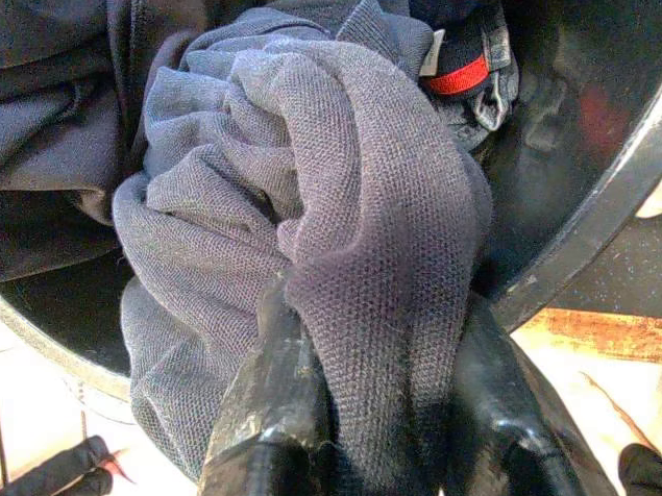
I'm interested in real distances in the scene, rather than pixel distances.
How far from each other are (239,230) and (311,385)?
2.50 inches

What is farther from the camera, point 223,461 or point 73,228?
point 73,228

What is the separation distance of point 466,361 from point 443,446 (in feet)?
0.05

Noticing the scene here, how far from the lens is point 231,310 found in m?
0.11

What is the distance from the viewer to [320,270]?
67 mm

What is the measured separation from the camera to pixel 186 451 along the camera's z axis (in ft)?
0.32

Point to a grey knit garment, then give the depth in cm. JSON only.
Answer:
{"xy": [341, 206], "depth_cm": 7.7}

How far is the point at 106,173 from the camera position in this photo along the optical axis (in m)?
0.17

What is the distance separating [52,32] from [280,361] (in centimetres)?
15.2

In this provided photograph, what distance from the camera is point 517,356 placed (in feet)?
0.21

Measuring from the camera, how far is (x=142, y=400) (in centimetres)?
11.0

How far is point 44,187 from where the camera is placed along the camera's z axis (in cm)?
15.2

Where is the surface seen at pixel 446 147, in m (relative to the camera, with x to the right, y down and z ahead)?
(0.021, -0.018, 0.078)

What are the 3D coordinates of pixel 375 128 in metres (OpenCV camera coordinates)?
(0.008, -0.022, 0.079)

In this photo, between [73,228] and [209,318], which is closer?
[209,318]

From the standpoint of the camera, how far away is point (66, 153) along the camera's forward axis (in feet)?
0.52

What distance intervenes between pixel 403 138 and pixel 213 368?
0.239ft
